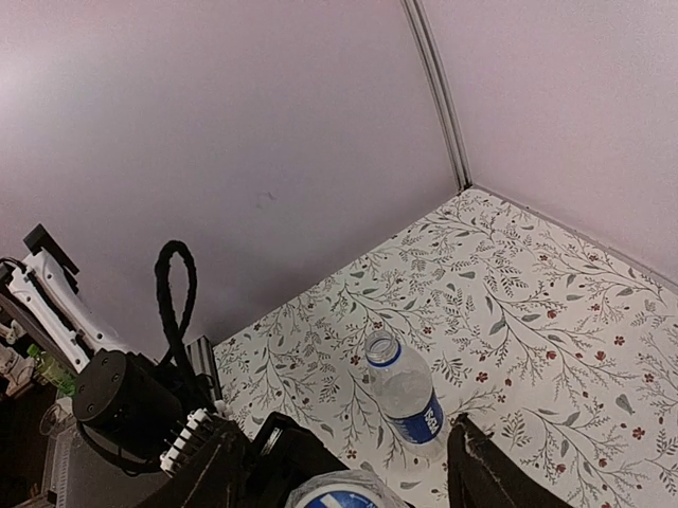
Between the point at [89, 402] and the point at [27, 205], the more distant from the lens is the point at [27, 205].
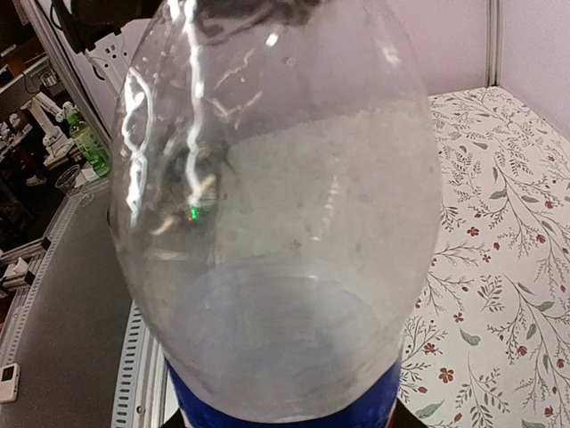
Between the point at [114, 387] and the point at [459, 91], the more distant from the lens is the point at [459, 91].
